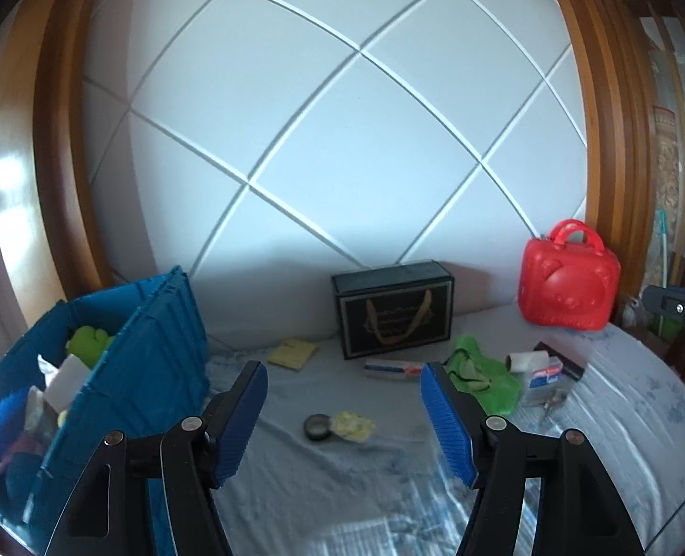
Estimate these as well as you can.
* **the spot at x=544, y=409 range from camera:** 43.2 cm
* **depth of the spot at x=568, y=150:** 66.5 cm
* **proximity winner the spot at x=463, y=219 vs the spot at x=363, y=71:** the spot at x=363, y=71
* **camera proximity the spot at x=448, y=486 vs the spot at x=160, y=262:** the spot at x=448, y=486
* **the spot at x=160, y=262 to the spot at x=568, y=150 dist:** 128.0 cm
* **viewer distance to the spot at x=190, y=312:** 51.8 cm
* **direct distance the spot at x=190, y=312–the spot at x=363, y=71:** 65.7 cm
